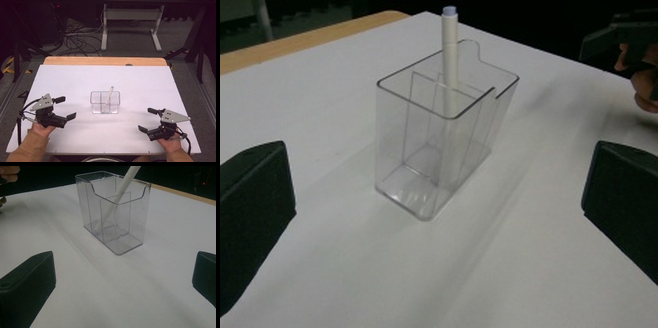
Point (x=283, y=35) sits 202.8 cm from the camera.
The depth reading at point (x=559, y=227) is 26.5 cm.
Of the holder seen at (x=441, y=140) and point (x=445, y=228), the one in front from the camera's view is the holder seen at (x=441, y=140).
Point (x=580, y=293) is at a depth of 22.4 cm.
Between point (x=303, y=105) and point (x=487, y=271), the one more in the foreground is point (x=487, y=271).
